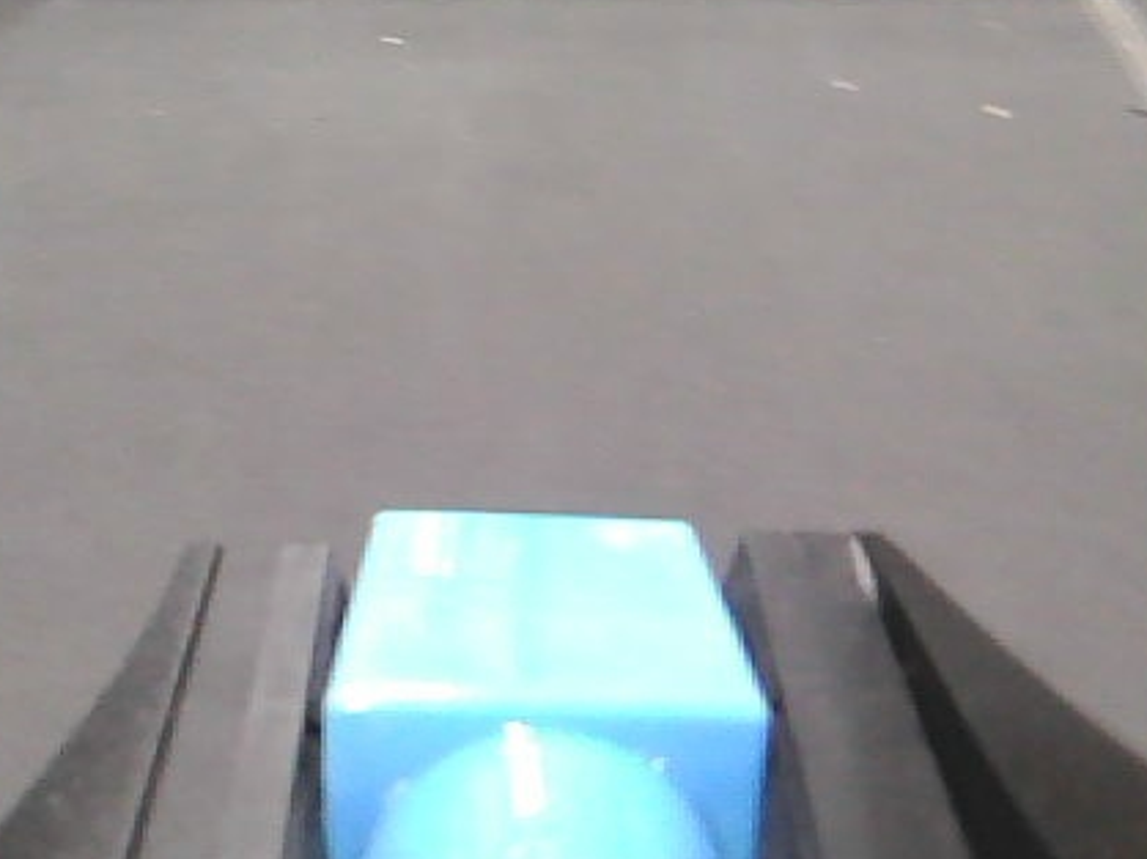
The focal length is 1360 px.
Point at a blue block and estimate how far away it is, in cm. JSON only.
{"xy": [495, 624], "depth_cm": 10.0}
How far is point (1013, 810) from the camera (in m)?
0.078
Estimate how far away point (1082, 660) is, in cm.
51.3
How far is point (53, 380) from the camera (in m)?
0.656
